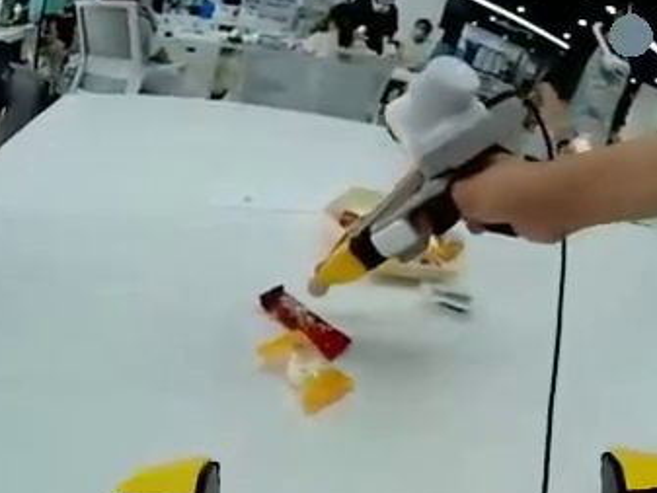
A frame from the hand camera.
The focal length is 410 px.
Find how much deeper the point at <121, 78> is than the point at <634, 162> in this image.
(a) 0.69 m
(b) 3.08 m
(c) 6.50 m
(d) 1.46 m
Answer:
(d) 1.46 m
How far does the point at <453, 12> sit from the point at <209, 166>?
(a) 5.53 m
(b) 3.81 m
Answer:
(b) 3.81 m
Find the depth of the point at <275, 425>.
(a) 0.73 m
(b) 0.30 m
(c) 0.47 m
(d) 0.19 m
Answer:
(b) 0.30 m
I want to know how far the point at <209, 166> is from the camera.
(a) 0.46 m
(b) 0.68 m
(c) 0.31 m
Answer:
(b) 0.68 m
Give me the depth of the point at <283, 332>.
(a) 0.39 m
(b) 0.62 m
(c) 0.24 m
(d) 0.15 m
Answer:
(a) 0.39 m
